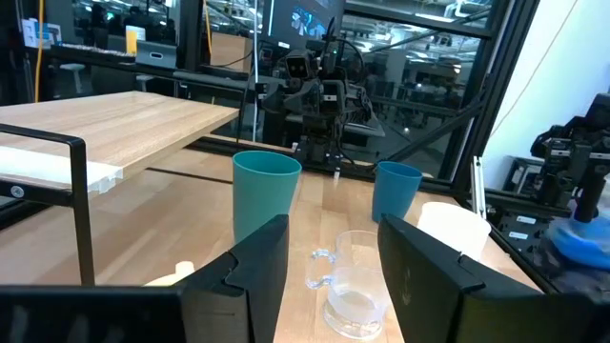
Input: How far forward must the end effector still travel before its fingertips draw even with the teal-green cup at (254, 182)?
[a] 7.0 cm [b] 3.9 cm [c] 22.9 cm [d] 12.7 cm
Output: [c] 22.9 cm
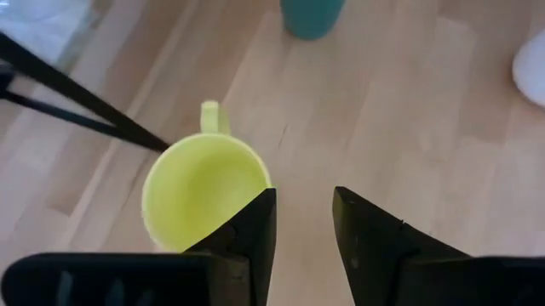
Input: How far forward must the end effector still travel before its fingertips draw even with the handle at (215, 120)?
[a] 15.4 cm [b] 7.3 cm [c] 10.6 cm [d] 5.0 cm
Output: [c] 10.6 cm
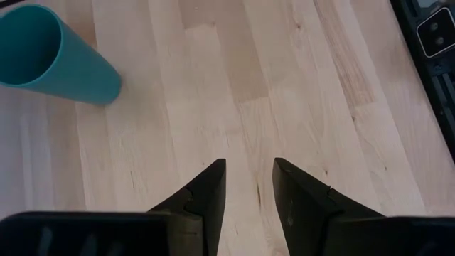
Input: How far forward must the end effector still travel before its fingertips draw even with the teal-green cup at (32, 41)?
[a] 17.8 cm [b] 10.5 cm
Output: [a] 17.8 cm
